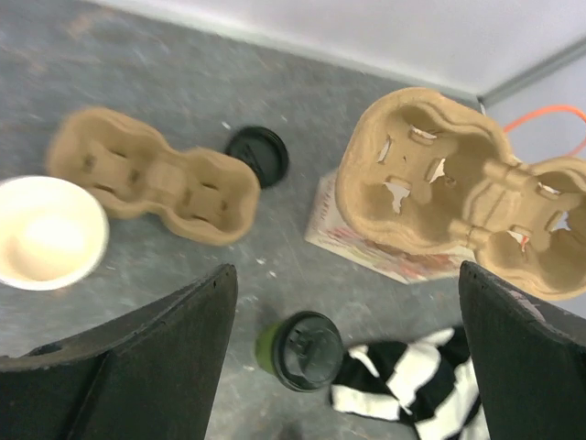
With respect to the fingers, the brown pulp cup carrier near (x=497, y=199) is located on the right.
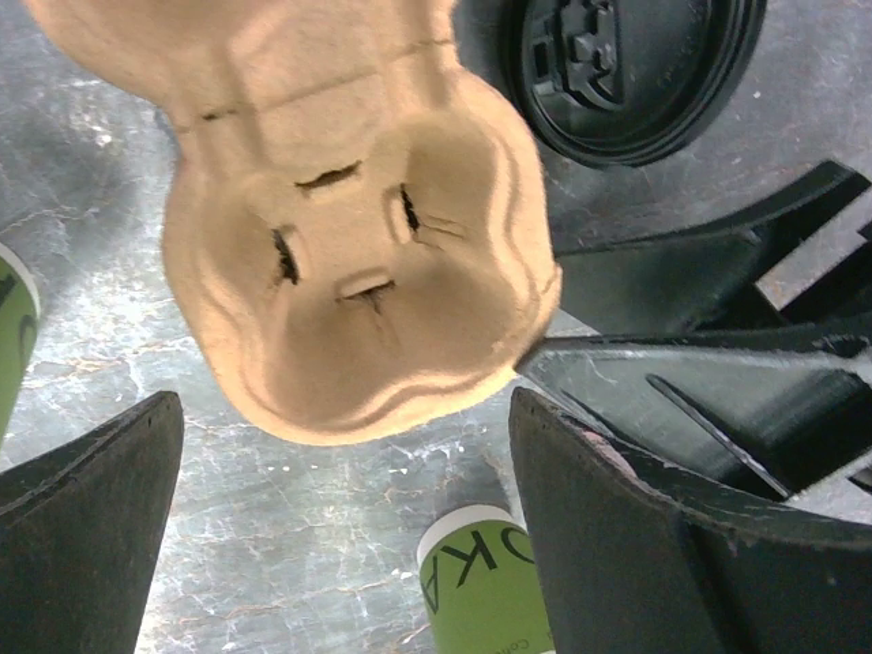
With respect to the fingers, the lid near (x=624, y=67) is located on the right.
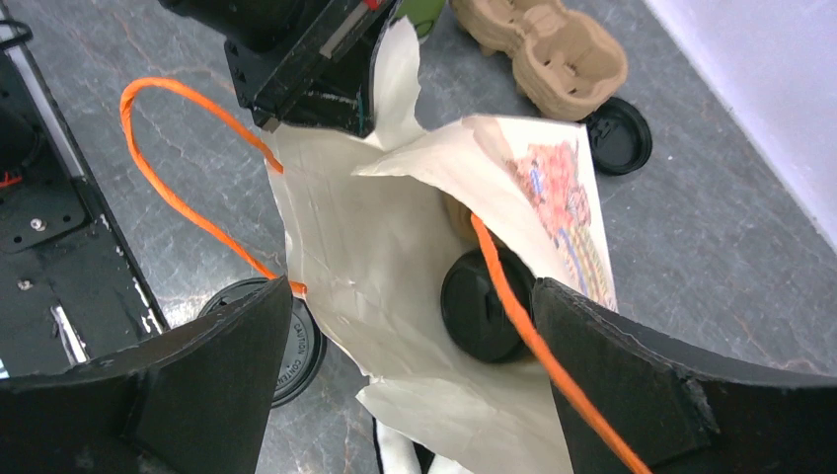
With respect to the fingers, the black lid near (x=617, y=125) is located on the right.
